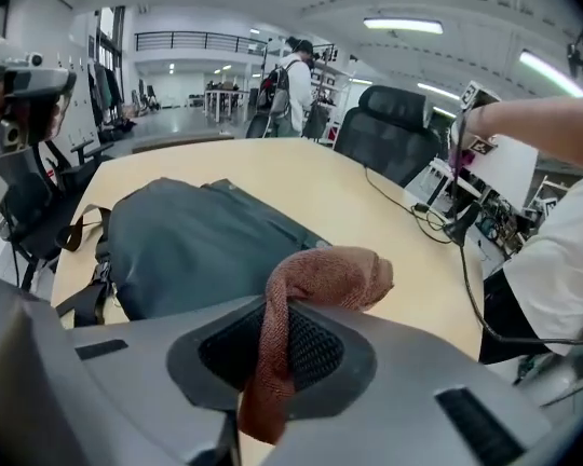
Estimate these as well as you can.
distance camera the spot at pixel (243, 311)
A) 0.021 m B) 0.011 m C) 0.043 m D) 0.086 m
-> D
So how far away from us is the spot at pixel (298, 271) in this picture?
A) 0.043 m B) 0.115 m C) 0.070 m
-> B
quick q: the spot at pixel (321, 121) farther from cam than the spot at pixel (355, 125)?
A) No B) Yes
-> B
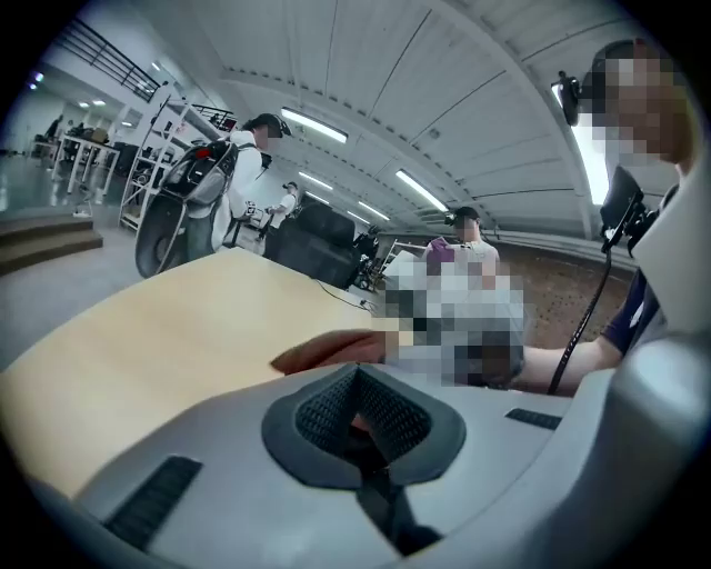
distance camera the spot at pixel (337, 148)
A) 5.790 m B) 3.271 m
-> B
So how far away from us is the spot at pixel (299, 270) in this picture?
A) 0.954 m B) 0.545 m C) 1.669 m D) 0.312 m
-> A
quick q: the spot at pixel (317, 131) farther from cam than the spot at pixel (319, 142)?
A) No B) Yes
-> A
